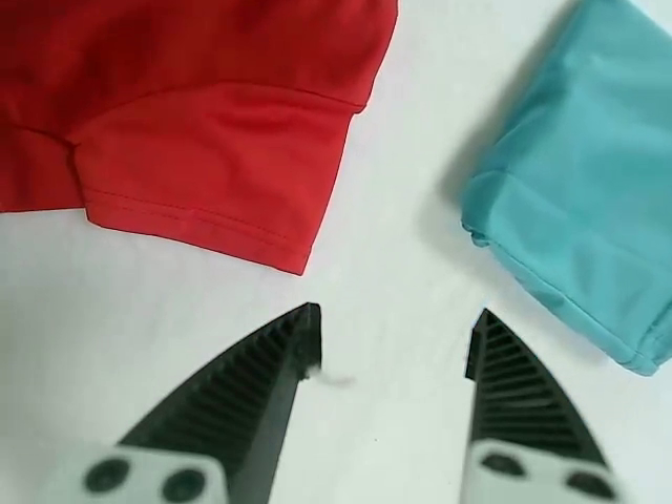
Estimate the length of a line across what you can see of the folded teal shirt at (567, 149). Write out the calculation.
Real size ~ 14.8 cm
Edge pixels: (567, 21), (567, 323)
Apparent size = 323 - 21 = 302 px
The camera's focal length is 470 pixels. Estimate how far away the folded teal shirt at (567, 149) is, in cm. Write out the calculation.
Depth = focal length * real size / apparent size = 470 * 14.8 / 302 = 23.0 cm
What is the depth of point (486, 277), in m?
0.256
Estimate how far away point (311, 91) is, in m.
0.222
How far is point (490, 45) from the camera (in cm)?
23.3
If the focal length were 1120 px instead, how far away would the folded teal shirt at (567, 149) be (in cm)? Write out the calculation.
Depth = focal length * real size / apparent size = 1120 * 14.8 / 302 = 54.9 cm
